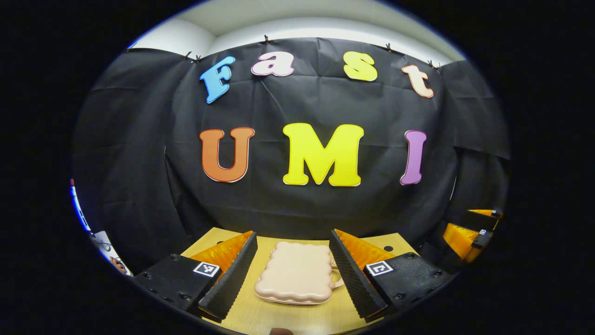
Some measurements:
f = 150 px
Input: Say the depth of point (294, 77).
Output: 54.2 cm
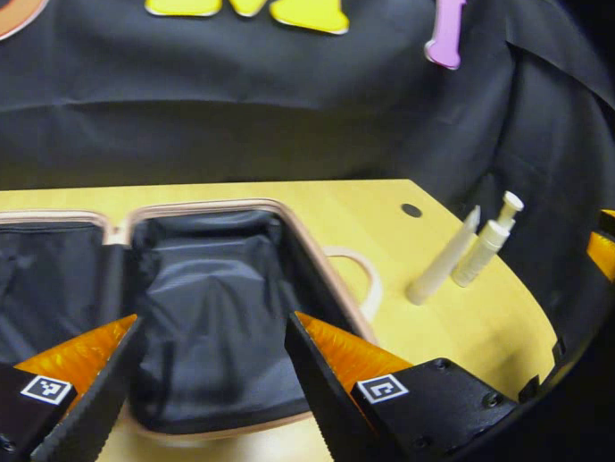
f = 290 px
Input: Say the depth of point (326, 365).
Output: 10.1 cm
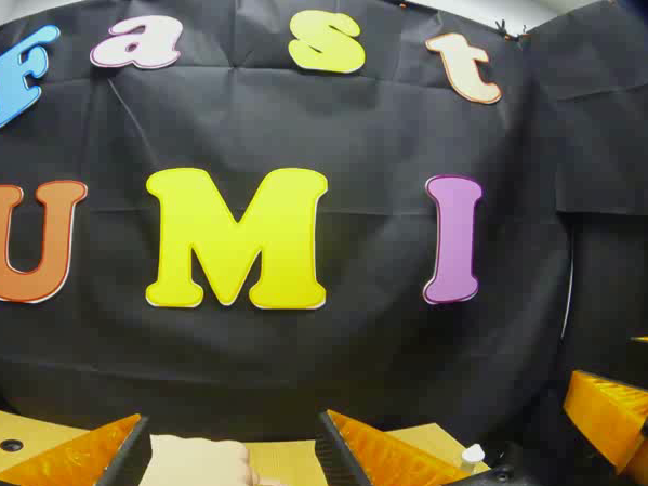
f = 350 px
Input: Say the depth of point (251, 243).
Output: 58.3 cm
